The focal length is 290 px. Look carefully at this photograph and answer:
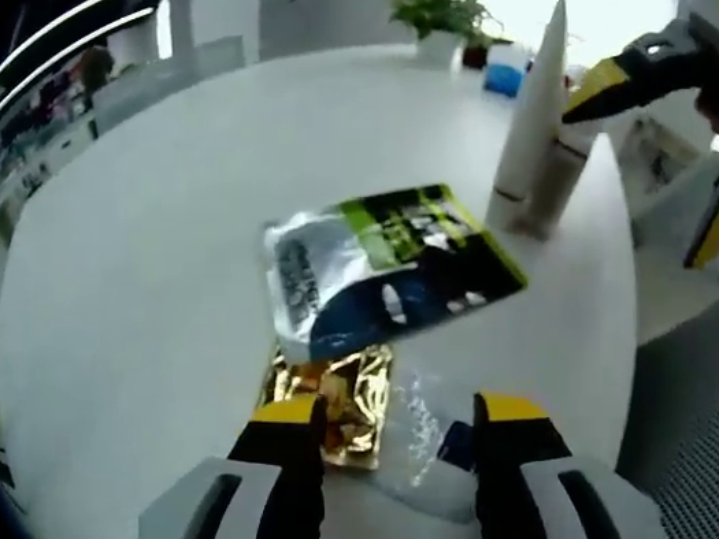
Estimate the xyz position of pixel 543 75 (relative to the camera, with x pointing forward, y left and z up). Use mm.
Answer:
(112, -100, 111)

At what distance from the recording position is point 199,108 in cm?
47.5

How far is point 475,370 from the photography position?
0.14 m

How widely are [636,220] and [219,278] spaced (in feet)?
1.39

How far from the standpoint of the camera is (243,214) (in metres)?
0.22

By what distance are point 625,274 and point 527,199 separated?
0.402 ft

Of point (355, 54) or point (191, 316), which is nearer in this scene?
point (191, 316)

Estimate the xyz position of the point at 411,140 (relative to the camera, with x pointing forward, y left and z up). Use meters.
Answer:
(0.310, -0.058, 0.151)

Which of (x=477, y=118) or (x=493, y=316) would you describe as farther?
(x=477, y=118)

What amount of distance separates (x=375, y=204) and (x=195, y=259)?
0.478 ft

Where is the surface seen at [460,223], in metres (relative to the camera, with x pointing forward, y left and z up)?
(0.209, -0.076, 0.035)

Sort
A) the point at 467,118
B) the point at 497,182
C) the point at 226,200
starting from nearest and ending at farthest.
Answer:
the point at 497,182, the point at 226,200, the point at 467,118

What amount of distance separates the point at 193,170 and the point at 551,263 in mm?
370

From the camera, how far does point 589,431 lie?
103mm

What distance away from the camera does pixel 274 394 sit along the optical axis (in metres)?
0.13

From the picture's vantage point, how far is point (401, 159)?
10.91 inches

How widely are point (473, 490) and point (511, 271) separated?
0.14 meters

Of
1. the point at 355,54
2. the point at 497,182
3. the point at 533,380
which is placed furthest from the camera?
the point at 355,54

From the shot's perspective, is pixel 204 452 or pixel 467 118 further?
pixel 467 118

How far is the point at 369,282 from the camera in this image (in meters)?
0.17

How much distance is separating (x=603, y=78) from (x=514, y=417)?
0.528 feet

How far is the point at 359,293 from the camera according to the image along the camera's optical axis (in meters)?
0.17

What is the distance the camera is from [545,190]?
6.73 inches
